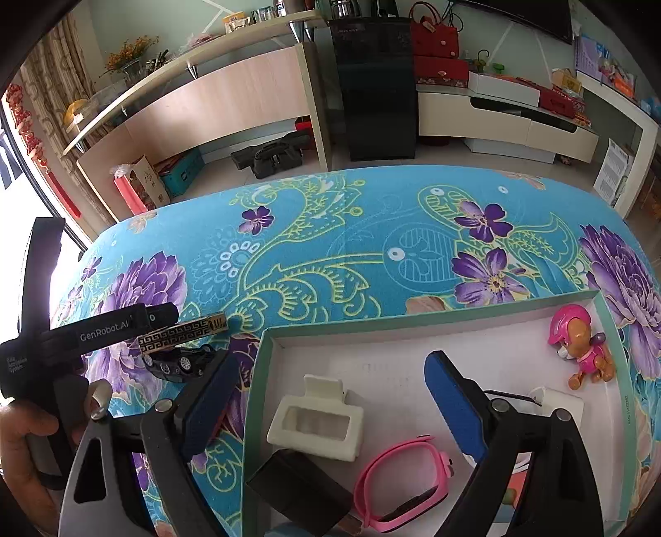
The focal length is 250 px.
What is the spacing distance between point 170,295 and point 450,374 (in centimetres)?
26.9

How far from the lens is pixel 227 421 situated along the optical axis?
16.0cm

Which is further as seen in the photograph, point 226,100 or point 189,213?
point 226,100

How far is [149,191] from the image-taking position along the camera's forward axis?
3.447ft

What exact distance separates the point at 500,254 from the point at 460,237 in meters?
0.043

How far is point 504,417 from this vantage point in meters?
0.061

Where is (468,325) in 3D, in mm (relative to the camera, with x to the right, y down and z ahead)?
(100, 30, 160)

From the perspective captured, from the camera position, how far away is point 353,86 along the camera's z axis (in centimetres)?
81.6

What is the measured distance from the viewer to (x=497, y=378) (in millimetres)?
141

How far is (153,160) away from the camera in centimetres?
120.3

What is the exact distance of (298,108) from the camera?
104.6 centimetres

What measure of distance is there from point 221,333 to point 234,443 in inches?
3.71

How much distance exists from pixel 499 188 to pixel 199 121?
1.453 metres

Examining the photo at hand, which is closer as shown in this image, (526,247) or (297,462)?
(297,462)

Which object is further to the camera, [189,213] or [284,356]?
[189,213]

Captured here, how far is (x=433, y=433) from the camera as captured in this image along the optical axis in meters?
0.131

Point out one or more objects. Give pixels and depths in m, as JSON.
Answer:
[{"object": "box", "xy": [435, 332], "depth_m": 0.166}]

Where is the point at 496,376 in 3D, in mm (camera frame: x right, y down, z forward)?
(118, 65, 142)
